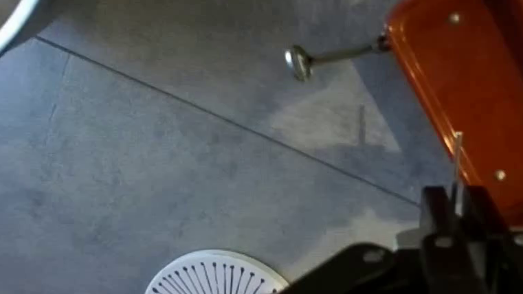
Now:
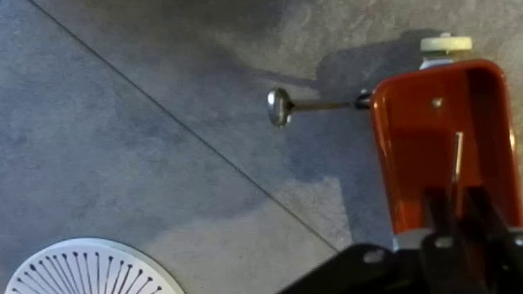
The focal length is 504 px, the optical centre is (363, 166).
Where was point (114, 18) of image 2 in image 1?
[154, 50]
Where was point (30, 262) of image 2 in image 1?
[152, 286]
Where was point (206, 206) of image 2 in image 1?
[280, 193]
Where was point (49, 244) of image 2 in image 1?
[163, 266]
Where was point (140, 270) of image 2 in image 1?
[242, 269]
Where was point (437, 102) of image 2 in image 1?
[454, 16]
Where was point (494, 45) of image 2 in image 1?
out of view
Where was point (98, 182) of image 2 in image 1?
[185, 199]
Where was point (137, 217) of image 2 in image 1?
[226, 221]
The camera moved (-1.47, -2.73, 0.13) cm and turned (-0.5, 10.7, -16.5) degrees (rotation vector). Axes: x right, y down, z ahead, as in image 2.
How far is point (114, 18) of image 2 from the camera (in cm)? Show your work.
In image 1: (154, 50)
Lens distortion: small
Corrected for the turn = (154, 50) rotated by (0.5, -10.7, 16.5) degrees = (82, -40)
Shift in y = -40 − 18 = -58 px
Pixels from centre = -40 − 166 = -206 px
Depth = (focal length × move down − pixels from centre × move ahead) ÷ shift = (504 × (-2.73) − (-206) × 0.13) ÷ (-58) = (-1375.92 − (-26.78)) ÷ (-58) = -1349.14 ÷ (-58) = 23.3 cm
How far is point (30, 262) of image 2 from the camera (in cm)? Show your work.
In image 1: (152, 286)
Lens distortion: small
Corrected for the turn = (152, 286) rotated by (0.5, -10.7, 16.5) degrees = (3, 208)
Shift in y = 208 − 262 = -54 px
Pixels from centre = 208 − 166 = 42 px
Depth = (focal length × move down − pixels from centre × move ahead) ÷ shift = (504 × (-2.73) − 42 × 0.13) ÷ (-54) = (-1375.92 − 5.46) ÷ (-54) = -1381.38 ÷ (-54) = 25.6 cm
